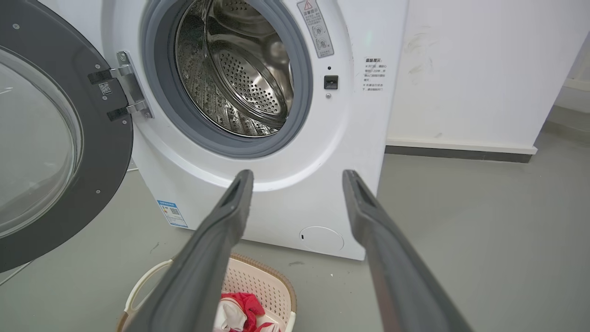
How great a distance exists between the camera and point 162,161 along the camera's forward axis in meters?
0.564

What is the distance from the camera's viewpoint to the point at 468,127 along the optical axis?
0.889m

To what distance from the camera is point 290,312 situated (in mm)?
412

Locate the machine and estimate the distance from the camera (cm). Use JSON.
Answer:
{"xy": [323, 151], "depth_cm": 44.7}

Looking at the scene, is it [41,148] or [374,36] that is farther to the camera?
[41,148]

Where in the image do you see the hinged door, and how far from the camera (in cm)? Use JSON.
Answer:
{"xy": [106, 151], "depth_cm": 44.5}

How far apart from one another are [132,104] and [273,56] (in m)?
0.440

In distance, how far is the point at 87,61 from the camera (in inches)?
15.28

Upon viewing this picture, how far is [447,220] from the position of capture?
719mm

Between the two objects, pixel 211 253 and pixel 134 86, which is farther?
pixel 134 86

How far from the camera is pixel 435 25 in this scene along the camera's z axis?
740 mm

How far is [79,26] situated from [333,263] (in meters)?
0.772

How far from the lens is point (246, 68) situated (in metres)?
0.776

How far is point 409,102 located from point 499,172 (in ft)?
1.504

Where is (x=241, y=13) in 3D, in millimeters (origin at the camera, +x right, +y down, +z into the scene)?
(-150, -446, 664)

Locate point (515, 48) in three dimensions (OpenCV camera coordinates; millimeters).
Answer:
(740, -385, 716)

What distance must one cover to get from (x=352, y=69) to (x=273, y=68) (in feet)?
1.582

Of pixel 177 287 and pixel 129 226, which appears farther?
pixel 129 226

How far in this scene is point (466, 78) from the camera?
0.802 meters
